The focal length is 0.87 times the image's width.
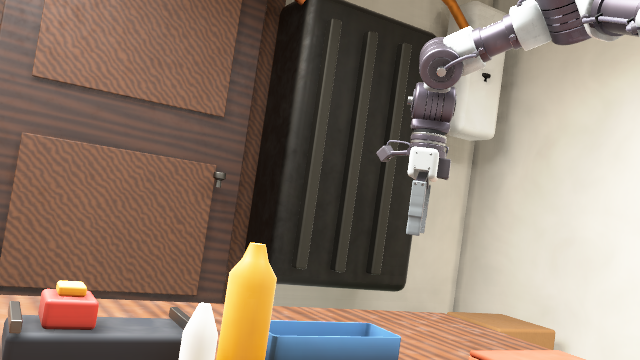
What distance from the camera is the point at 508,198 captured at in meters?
2.959

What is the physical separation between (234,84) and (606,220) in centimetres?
172.9

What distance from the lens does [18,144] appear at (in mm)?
1962

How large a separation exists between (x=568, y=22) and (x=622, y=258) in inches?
73.95

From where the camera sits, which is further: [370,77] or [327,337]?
[370,77]

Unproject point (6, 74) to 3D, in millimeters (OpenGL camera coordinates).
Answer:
(-1085, 365, -1938)

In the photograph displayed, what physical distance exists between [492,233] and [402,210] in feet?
2.612

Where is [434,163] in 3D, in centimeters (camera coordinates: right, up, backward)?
(19.6, 2.8, -95.8)

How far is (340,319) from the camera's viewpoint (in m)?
1.180

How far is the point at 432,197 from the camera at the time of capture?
3084 mm

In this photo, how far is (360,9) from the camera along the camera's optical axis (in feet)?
7.688

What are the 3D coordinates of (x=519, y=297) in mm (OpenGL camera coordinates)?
(1000, -589, -2806)

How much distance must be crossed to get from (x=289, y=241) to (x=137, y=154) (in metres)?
0.675

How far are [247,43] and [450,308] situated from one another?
6.086 ft

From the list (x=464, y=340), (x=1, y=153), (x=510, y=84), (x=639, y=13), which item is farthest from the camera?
(x=510, y=84)

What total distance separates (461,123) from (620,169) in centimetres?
73.4

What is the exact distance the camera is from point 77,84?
6.686 ft

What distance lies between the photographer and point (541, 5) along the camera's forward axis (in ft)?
2.838

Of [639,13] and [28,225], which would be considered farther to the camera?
[28,225]

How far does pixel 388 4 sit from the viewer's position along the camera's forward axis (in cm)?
289.8

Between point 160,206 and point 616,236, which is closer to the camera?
point 160,206

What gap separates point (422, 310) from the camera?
120.91 inches

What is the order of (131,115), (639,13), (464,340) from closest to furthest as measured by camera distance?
(639,13), (464,340), (131,115)
